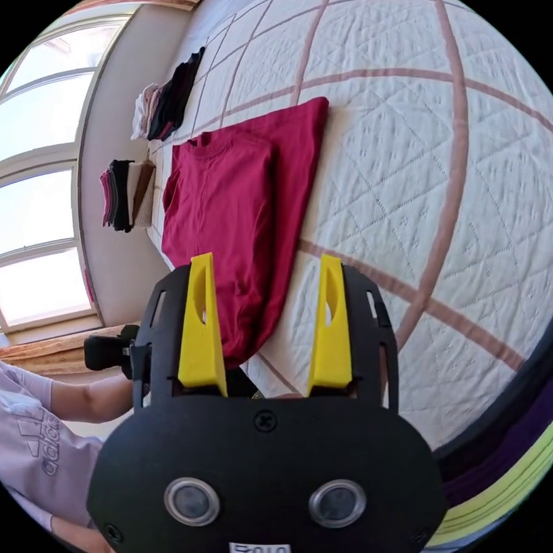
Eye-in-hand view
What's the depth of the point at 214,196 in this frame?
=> Around 34.0cm.
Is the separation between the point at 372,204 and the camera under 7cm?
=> no
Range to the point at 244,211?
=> Around 26.3cm.
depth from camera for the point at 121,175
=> It's 69.2cm away.
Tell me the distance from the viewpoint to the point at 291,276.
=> Looks like 24.3cm.
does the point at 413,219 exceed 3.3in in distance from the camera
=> yes
